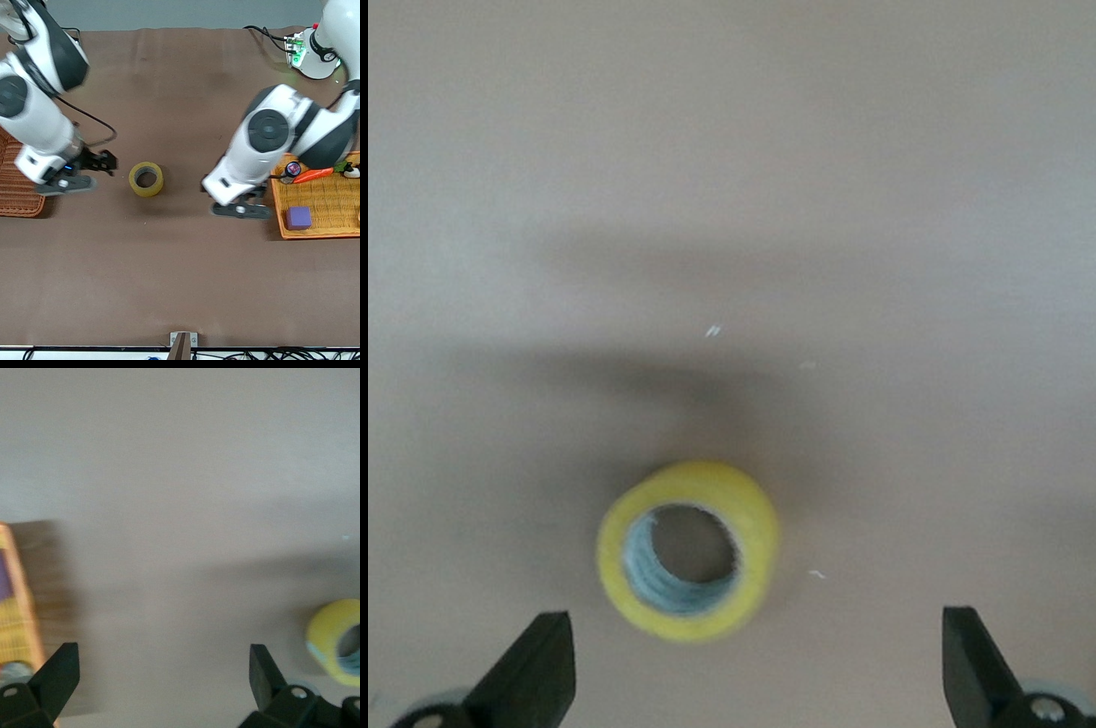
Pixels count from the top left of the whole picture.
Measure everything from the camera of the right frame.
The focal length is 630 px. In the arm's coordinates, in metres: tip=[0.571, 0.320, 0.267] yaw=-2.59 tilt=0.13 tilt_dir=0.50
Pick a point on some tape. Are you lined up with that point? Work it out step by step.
Tape: pixel (751, 537)
Where the gripper would land: (829, 440)
Error right in the image ≈ -0.044 m
Error up in the image ≈ -0.052 m
Image right, in the arm's axes = (cos(yaw), sin(yaw)) = (cos(-2.59), sin(-2.59)) = (-0.852, -0.524)
Image up, in the arm's axes = (-sin(yaw), cos(yaw)) = (0.524, -0.852)
Move = error right × image right + error up × image up = -0.044 × (-0.852, -0.524) + (-0.052) × (0.524, -0.852) = (0.010, 0.067) m
New position = tip + move = (0.571, 0.320) + (0.010, 0.067) = (0.581, 0.387) m
Length of the move = √(0.010² + 0.067²) = 0.068 m
Lined up (within 0.02 m)? 0.068 ≥ 0.02, so no
